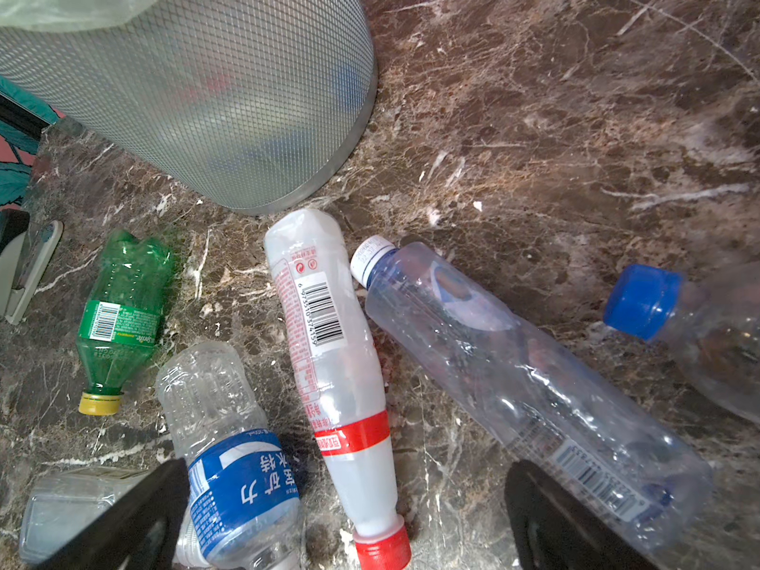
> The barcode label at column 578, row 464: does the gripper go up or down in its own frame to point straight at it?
down
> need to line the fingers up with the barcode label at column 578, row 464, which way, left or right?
right
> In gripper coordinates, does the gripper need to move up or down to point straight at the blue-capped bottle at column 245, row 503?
down
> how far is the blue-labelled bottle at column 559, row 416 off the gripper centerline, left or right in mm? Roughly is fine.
91 right
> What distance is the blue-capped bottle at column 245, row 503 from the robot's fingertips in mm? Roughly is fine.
119
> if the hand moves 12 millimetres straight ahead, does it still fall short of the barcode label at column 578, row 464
Yes.
